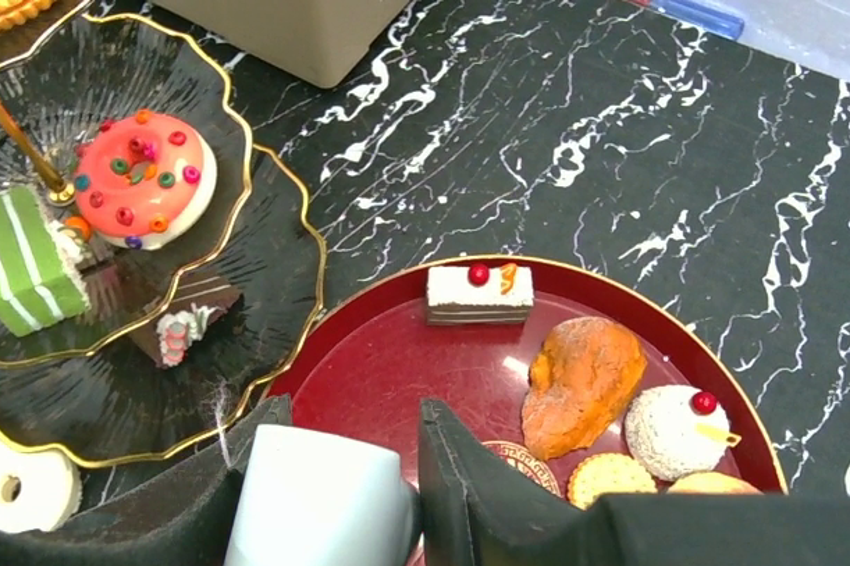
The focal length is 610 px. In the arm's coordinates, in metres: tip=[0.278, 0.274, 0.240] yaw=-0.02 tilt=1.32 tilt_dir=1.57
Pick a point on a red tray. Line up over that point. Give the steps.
Red tray: pixel (380, 360)
Where the gripper would land: (401, 536)
Offset right in the picture ≈ -0.010 m
Offset up in the picture ≈ 0.109 m
Picture right, in the arm's axes = (cos(yaw), sin(yaw)) = (cos(-0.02), sin(-0.02)) = (1.000, -0.020)
Picture up, in the arm's axes = (-sin(yaw), cos(yaw)) = (0.020, 1.000)
Move = offset right × picture right + offset up × picture up = -0.010 × (1.000, -0.020) + 0.109 × (0.020, 1.000) = (-0.008, 0.109) m
New position = tip + move = (0.278, 0.274) + (-0.008, 0.109) = (0.270, 0.383) m
Distance to move = √((-0.008)² + 0.109²) = 0.109 m
Lined up before moving (within 0.02 m)? 0.109 ≥ 0.02, so no
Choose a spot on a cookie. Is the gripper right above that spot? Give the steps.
Cookie: pixel (610, 473)
Where the gripper would land: (401, 536)
Offset right in the picture ≈ 0.120 m
Offset up in the picture ≈ 0.030 m
Picture right, in the arm's axes = (cos(yaw), sin(yaw)) = (cos(-0.02), sin(-0.02)) = (1.000, -0.020)
Picture up, in the arm's axes = (-sin(yaw), cos(yaw)) = (0.020, 1.000)
Move = offset right × picture right + offset up × picture up = 0.120 × (1.000, -0.020) + 0.030 × (0.020, 1.000) = (0.121, 0.028) m
New position = tip + move = (0.278, 0.274) + (0.121, 0.028) = (0.399, 0.302) m
Distance to move = √(0.121² + 0.028²) = 0.124 m
Lined up (within 0.02 m)? 0.124 ≥ 0.02, so no
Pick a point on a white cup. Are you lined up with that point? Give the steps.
White cup: pixel (327, 515)
Where the gripper would land: (401, 536)
Offset right in the picture ≈ 0.003 m
Offset up in the picture ≈ -0.032 m, ignoring height (the point only appears above the landing spot because of the viewpoint)
Picture right, in the arm's axes = (cos(yaw), sin(yaw)) = (cos(-0.02), sin(-0.02)) = (1.000, -0.020)
Picture up, in the arm's axes = (-sin(yaw), cos(yaw)) = (0.020, 1.000)
Move = offset right × picture right + offset up × picture up = 0.003 × (1.000, -0.020) + (-0.032) × (0.020, 1.000) = (0.002, -0.032) m
New position = tip + move = (0.278, 0.274) + (0.002, -0.032) = (0.280, 0.242) m
Distance to move = √(0.002² + (-0.032)²) = 0.032 m
Lined up (within 0.02 m)? 0.032 ≥ 0.02, so no
